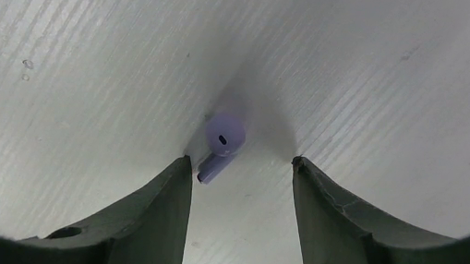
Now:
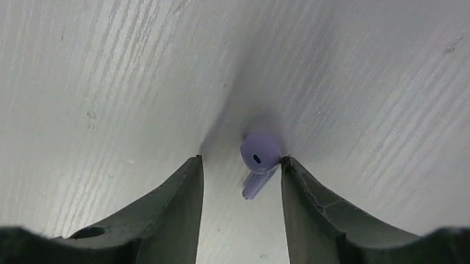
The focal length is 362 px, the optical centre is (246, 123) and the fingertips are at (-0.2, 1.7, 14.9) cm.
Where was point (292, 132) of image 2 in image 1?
[256, 115]
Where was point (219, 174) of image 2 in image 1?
[169, 153]
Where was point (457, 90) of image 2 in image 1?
[405, 97]
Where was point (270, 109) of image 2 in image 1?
[237, 87]
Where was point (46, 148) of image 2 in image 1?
out of view
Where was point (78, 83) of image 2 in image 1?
[19, 24]
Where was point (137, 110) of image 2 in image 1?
[85, 66]
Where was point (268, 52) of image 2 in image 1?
[240, 28]
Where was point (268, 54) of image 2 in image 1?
[240, 30]
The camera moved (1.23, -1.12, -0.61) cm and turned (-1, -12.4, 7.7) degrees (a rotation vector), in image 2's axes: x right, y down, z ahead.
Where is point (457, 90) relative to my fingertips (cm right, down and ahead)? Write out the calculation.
In image 1: (405, 97)
Lens distortion: small
With the camera's turn undone = (405, 97) rotated by (1, 12.4, -7.7) degrees = (504, 57)
Shift in x = 504 − 457 = 47 px
Pixels from centre = 504 − 246 = 258 px
Depth = (focal length × move right − pixels from centre × move ahead) ÷ shift = (362 × 1.23 − 258 × (-0.61)) ÷ 47 = (445.26 − (-157.38)) ÷ 47 = 602.64 ÷ 47 = 12.8 cm
Right of the camera = (x − centre x) × depth ÷ focal length = (457 − 246) × 12.8 ÷ 362 = 7.5 cm
Down from the camera = (y − centre y) × depth ÷ focal length = (90 − 123) × 12.8 ÷ 362 = -1.2 cm
Offset = (right, down, depth) − fingertips = (7.5, -1.2, 12.8) − (-0.2, 1.7, 14.9) = (7.7, -2.9, -2.1) cm
Is that point where the fingertips would close? no
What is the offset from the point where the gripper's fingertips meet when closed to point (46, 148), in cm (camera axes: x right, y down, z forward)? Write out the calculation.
In image 1: out of view, so can't triangulate
Estimated depth ≈ 15.5 cm
Right of the camera = (x − centre x) × depth ÷ focal length = (46 − 246) × 15.5 ÷ 362 = -8.6 cm
Down from the camera = (y − centre y) × depth ÷ focal length = (148 − 123) × 15.5 ÷ 362 = 1.1 cm
Offset = (right, down, depth) − fingertips = (-8.6, 1.1, 15.5) − (-0.2, 1.7, 14.9) = (-8.4, -0.6, 0.6) cm
Is that point where the fingertips would close? no
